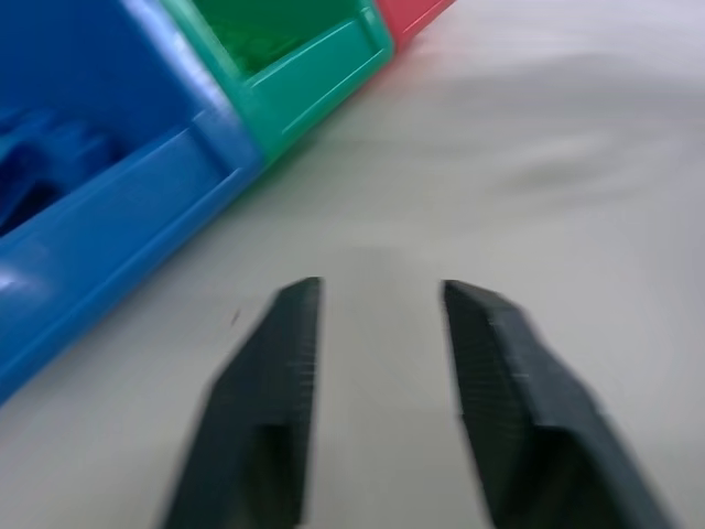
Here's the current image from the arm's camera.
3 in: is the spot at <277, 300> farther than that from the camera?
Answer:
Yes
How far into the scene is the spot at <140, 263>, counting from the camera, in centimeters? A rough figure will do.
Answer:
It's roughly 12 cm from the lens.
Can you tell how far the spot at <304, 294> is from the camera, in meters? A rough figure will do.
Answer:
Close to 0.09 m.
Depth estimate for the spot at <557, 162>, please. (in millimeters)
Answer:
The camera is 216 mm from the spot at <557, 162>.
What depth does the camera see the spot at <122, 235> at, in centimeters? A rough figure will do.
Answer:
Looks like 12 cm.
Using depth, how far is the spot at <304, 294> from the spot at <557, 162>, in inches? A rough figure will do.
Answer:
They're about 7 in apart.
